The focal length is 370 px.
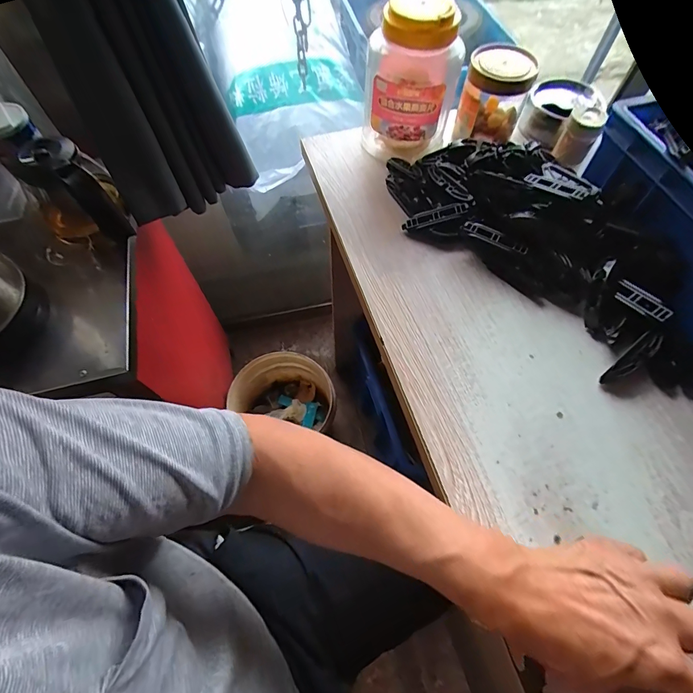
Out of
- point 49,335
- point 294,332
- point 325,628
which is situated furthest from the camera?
point 294,332

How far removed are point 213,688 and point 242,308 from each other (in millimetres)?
1227

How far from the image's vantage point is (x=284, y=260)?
130.6 centimetres

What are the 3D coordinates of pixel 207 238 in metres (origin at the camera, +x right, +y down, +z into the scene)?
(-0.366, -0.285, 0.974)

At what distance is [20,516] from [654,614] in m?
0.363

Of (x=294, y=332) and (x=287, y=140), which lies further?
(x=294, y=332)

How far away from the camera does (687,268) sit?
0.371 m

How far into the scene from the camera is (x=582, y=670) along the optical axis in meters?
0.234

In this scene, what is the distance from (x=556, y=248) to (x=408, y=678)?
3.246 feet

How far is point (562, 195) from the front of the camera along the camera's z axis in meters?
0.415

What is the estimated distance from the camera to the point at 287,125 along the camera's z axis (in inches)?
39.05

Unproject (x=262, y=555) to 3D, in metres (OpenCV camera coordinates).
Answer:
(-0.101, 0.250, 0.443)

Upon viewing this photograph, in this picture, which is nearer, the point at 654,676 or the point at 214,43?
the point at 654,676

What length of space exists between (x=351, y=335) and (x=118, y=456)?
929mm

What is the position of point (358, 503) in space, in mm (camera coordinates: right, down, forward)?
(9, 120, 282)

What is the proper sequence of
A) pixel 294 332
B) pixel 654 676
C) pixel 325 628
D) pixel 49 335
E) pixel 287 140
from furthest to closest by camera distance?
1. pixel 294 332
2. pixel 287 140
3. pixel 49 335
4. pixel 325 628
5. pixel 654 676

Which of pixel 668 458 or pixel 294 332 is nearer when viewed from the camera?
pixel 668 458

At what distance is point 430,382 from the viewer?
38.3 cm

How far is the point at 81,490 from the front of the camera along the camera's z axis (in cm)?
20.2

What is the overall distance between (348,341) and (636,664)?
962mm

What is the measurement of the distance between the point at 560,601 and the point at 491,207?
396 mm

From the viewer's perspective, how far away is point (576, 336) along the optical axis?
15.93 inches

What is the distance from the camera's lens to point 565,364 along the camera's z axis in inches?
15.43
